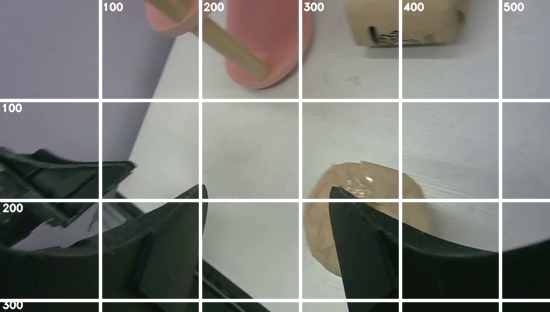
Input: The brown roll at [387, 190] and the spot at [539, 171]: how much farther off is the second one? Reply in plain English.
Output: Roughly 1.5 in farther from the camera.
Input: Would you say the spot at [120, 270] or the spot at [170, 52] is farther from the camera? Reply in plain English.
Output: My answer is the spot at [170, 52].
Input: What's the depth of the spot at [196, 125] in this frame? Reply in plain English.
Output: It's about 23.2 in away.
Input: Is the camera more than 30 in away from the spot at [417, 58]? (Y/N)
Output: N.
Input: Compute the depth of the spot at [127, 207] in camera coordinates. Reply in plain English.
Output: It's 26.4 in away.
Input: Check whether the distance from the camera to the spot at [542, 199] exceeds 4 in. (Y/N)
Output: Y.
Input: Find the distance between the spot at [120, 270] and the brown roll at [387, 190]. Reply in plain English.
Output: My estimate is 8.4 in.
